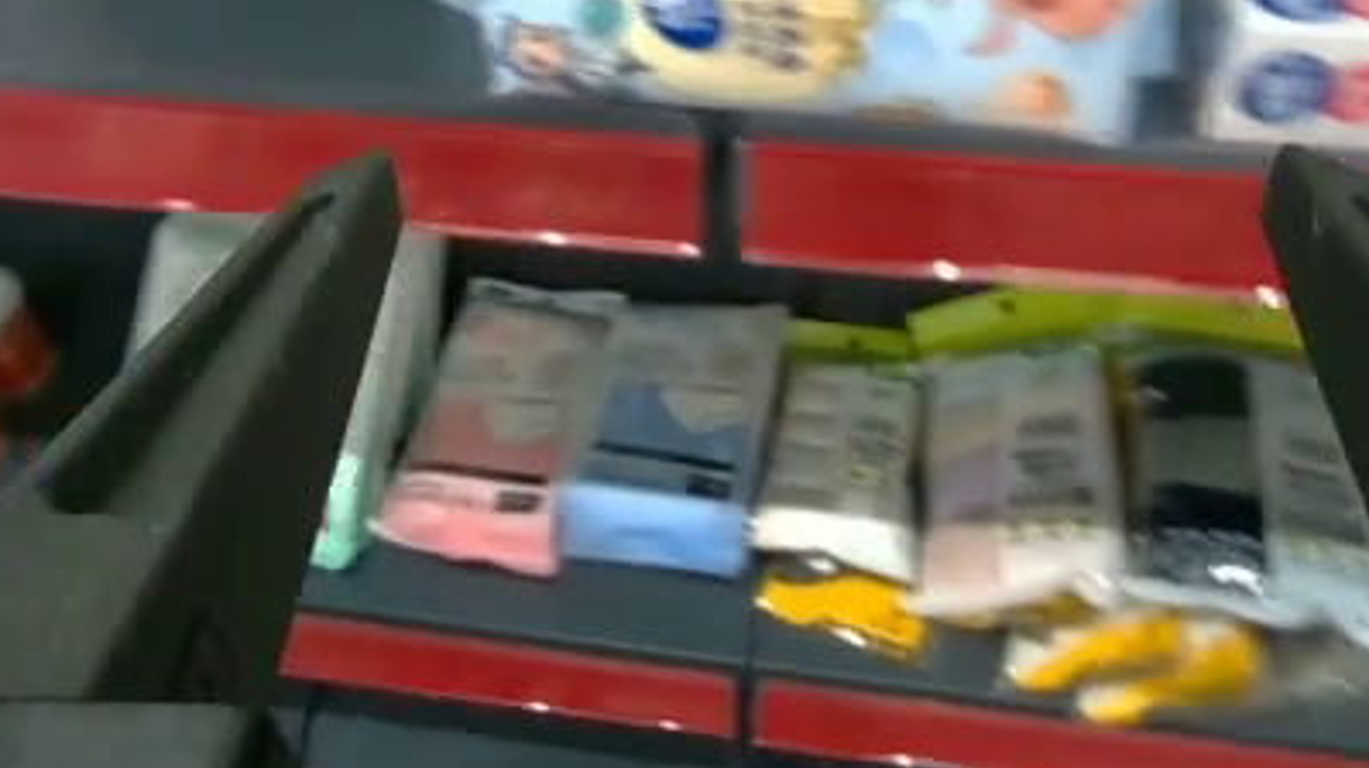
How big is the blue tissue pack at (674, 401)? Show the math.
Physical size ≈ 17.9 cm
Opposite edges: (647, 563), (691, 306)
Size in the image = √((691 - 647)² + (563 - 306)²) = 261 px
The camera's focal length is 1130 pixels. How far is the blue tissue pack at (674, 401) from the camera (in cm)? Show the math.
Distance = focal length · physical size / size in the image = 1130 · 17.9 / 261 = 77.5 cm
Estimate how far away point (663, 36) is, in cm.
34.5
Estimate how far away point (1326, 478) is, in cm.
63.3
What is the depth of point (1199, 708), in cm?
62.1
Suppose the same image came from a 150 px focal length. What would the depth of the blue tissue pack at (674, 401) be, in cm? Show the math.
Distance = focal length · physical size / size in the image = 150 · 17.9 / 261 = 10.3 cm
